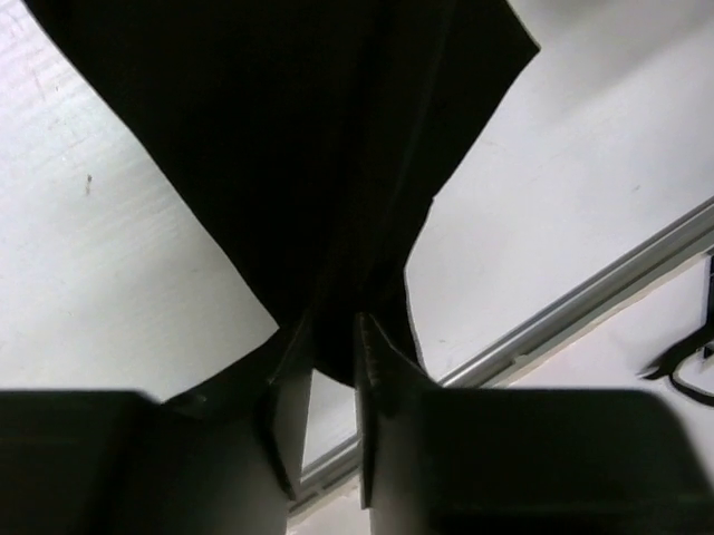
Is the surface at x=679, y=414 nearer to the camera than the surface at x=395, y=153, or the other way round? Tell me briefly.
It looks like the surface at x=395, y=153 is nearer.
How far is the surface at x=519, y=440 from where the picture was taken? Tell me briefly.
That's 3.1 cm.
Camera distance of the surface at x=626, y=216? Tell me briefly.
I'd say 24.3 cm.
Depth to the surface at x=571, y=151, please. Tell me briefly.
I'd estimate 20.8 cm.
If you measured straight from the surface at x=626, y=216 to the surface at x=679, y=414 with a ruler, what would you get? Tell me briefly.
I get 23.7 cm.
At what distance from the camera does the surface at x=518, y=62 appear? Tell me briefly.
I'd say 17.7 cm.
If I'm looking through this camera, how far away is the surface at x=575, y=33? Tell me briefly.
It's roughly 18.0 cm from the lens.
